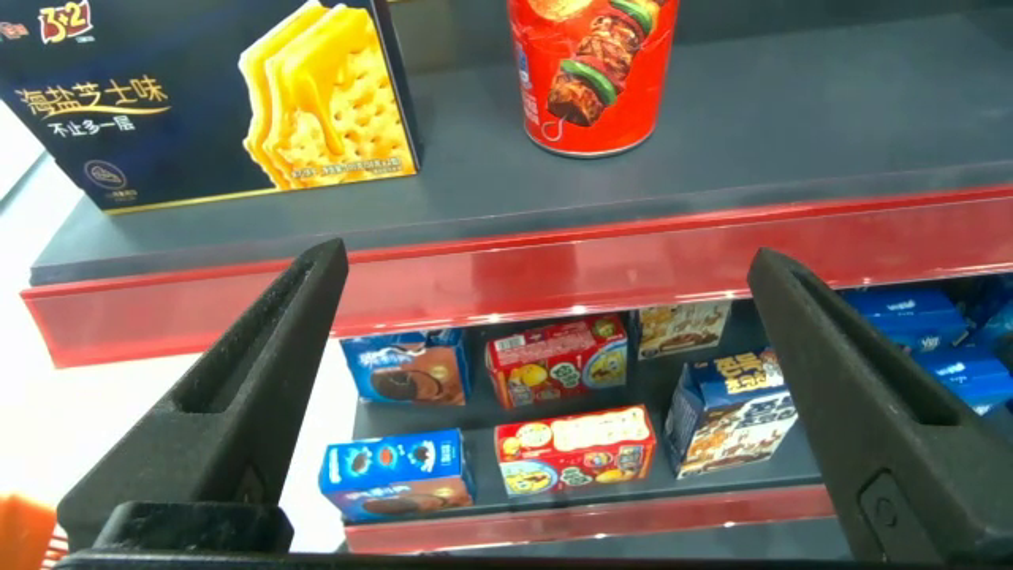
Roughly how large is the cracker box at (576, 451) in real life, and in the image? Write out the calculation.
Physical span ≈ 14.2 cm
Edges: (500, 462), (655, 440)
Apparent span = √((655 - 500)² + (462 - 440)²) = 157 px
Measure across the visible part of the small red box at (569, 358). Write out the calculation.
Physical span ≈ 14.2 cm
Edges: (490, 376), (625, 346)
Apparent span = √((625 - 490)² + (376 - 346)²) = 138 px
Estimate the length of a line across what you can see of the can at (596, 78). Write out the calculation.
Physical span ≈ 6.3 cm
Edges: (519, 78), (663, 78)
Apparent span = 663 - 519 = 144 px
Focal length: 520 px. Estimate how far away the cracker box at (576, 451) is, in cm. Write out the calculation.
Depth = focal length · physical span / apparent span = 520 · 14.2 / 157 = 47.0 cm
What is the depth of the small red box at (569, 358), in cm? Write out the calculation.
Depth = focal length · physical span / apparent span = 520 · 14.2 / 138 = 53.5 cm
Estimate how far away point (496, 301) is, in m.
0.23
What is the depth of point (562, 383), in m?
0.56
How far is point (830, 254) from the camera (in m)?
0.23
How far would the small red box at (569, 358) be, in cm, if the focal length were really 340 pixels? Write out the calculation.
Depth = focal length · physical span / apparent span = 340 · 14.2 / 138 = 35.0 cm
